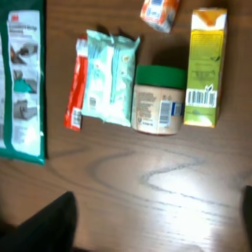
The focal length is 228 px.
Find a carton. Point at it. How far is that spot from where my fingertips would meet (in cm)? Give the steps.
Where the fingertips would meet: at (154, 208), depth ~ 9.5 cm
Carton: at (204, 66), depth ~ 25.4 cm
Ahead = object depth - fingertip depth = 25.4 - 9.5 = 15.9 cm
Right of the fingertips ~ 5.6 cm
Down from the fingertips ~ -10.0 cm
Straight-line distance = sqrt(ahead**2 + right**2 + down**2) = sqrt(15.9**2 + 5.6**2 + (-10.0)**2) = 19.6 cm
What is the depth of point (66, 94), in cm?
38.0
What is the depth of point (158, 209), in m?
0.364
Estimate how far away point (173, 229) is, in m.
0.362
